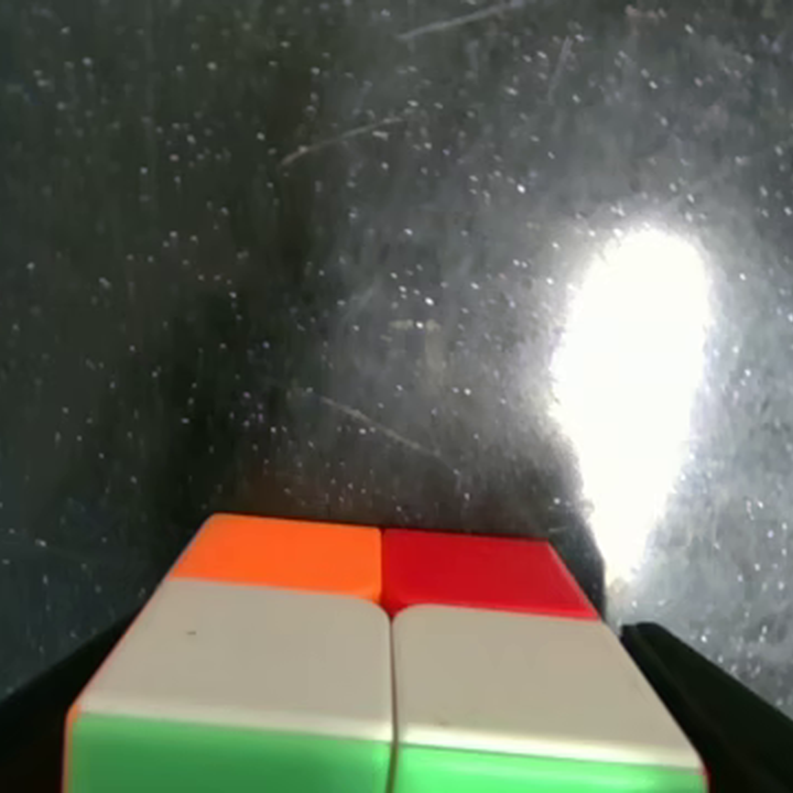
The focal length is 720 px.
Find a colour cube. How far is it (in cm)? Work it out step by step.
Position in the image: (351, 659)
Opposite edges: (113, 654), (624, 654)
Size in pixels = 624 - 113 = 511 px
Real size ~ 5.4 cm
Distance = focal length * real size / size in pixels = 720 * 5.4 / 511 = 7.6 cm
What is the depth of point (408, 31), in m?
0.102
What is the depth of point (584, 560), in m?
0.113
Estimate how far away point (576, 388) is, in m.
0.109
